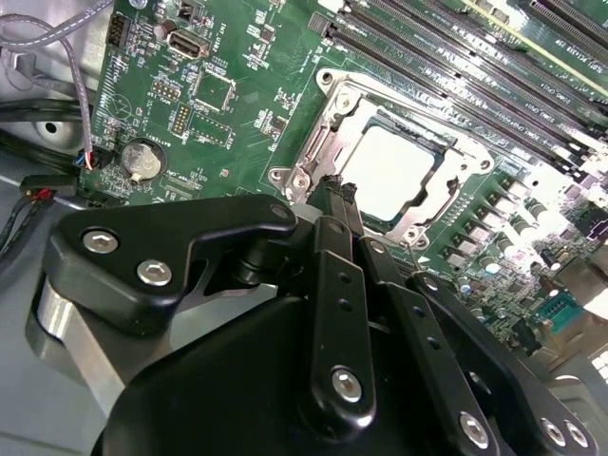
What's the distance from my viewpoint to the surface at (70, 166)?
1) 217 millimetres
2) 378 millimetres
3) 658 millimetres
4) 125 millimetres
1
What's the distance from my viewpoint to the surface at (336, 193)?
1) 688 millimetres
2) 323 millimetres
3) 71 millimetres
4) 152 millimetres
4
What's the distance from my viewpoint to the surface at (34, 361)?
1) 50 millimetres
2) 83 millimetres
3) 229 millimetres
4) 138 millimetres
4
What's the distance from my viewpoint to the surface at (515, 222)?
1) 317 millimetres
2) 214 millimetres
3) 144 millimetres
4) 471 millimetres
2
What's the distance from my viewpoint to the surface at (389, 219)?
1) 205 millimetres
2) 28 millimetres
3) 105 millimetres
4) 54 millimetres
1
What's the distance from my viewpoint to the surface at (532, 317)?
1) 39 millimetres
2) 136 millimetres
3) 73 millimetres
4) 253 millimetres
4
